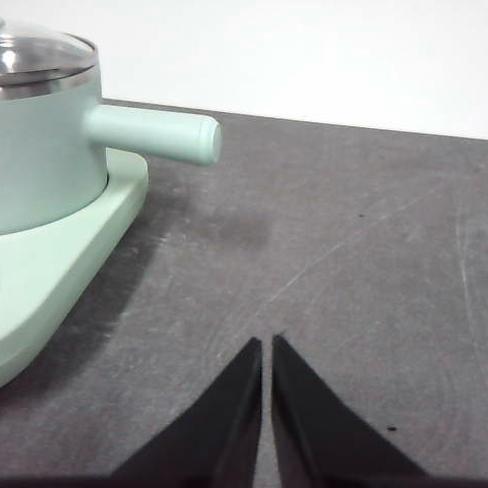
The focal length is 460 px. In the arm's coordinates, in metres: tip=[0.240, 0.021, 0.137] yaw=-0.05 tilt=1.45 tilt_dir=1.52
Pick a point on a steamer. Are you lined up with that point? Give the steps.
Steamer: at (7, 142)
Going straight down, the gripper lands: below the picture
Error right in the picture ~ -0.144 m
Error up in the picture ~ 0.156 m
Picture right, in the arm's axes = (cos(yaw), sin(yaw)) = (cos(-0.05), sin(-0.05)) = (0.999, -0.050)
Picture up, in the arm's axes = (-sin(yaw), cos(yaw)) = (0.050, 0.999)
Move = error right * picture right + error up * picture up = -0.144 * (0.999, -0.050) + 0.156 * (0.050, 0.999) = (-0.136, 0.163) m
Target = tip + move = (0.240, 0.021) + (-0.136, 0.163) = (0.104, 0.184) m
Distance to move = sqrt((-0.136)**2 + 0.163**2) = 0.212 m
Lined up (within 0.02 m)? 0.212 >= 0.02, so no
